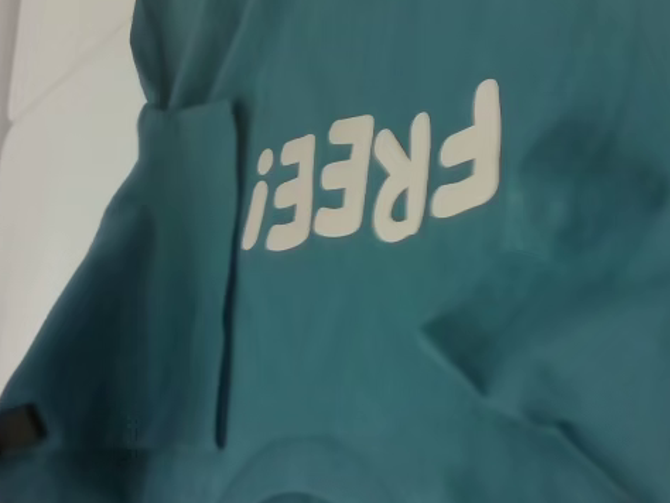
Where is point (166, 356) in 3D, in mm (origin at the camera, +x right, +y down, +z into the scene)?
(-92, 58, 472)

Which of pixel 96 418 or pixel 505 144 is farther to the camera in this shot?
pixel 96 418

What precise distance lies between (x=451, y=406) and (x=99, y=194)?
15.92 inches

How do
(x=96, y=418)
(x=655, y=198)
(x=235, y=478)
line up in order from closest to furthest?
1. (x=655, y=198)
2. (x=235, y=478)
3. (x=96, y=418)

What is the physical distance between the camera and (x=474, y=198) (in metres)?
0.304

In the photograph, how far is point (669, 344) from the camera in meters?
0.210

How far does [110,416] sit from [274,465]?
15.7 cm

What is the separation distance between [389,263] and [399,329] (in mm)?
28

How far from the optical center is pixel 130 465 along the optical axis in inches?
19.22

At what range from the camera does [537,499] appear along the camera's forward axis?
25.3 centimetres

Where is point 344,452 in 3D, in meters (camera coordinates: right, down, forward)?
(0.004, 0.079, 0.336)

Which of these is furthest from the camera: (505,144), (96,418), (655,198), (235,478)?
(96,418)

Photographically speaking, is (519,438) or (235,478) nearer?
(519,438)

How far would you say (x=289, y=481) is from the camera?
363 millimetres

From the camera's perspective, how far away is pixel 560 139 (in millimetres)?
270

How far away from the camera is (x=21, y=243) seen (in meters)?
0.761

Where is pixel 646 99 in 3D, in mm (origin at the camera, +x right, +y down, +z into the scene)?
(91, -44, 249)

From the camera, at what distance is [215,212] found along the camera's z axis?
0.458 metres

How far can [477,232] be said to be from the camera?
0.299 metres

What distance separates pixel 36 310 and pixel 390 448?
463mm

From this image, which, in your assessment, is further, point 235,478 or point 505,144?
point 235,478

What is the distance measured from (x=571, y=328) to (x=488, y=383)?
0.035 metres

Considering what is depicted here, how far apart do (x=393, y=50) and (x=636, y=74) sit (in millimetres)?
131
